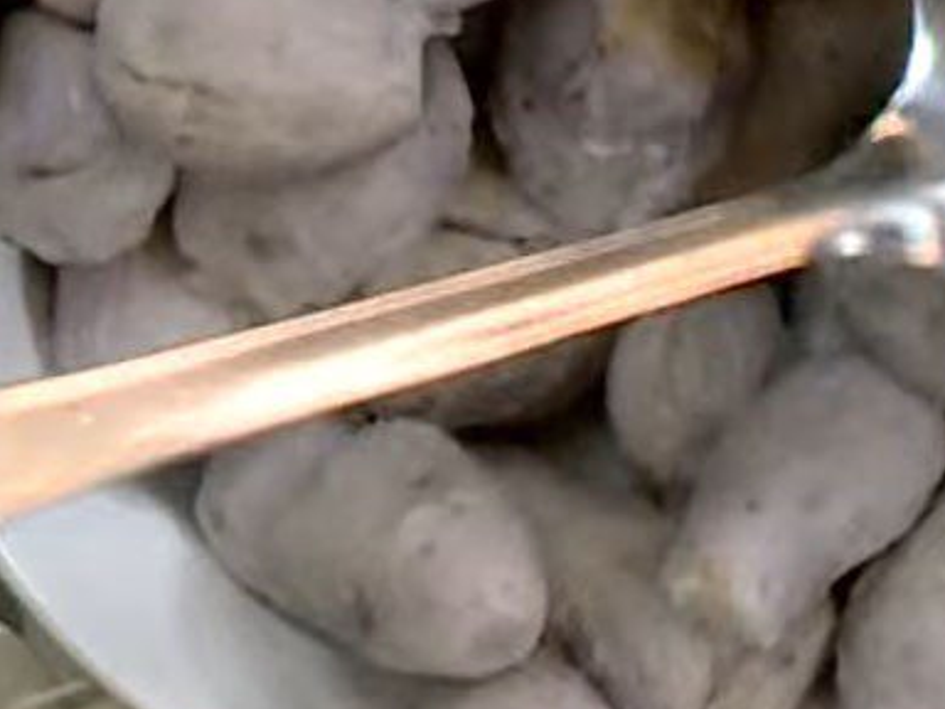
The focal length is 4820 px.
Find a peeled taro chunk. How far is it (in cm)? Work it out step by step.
Pixel: (380, 545)
Opposite edges: (207, 466), (545, 621)
Apparent span = √((545 − 207)² + (621 − 466)²) = 372 px
Real span ≈ 4.4 cm
Depth = focal length × real span / apparent span = 4820 × 4.4 / 372 = 57.0 cm
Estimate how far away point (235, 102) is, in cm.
55.8
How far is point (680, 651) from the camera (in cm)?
57.4
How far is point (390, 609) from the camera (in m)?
0.56
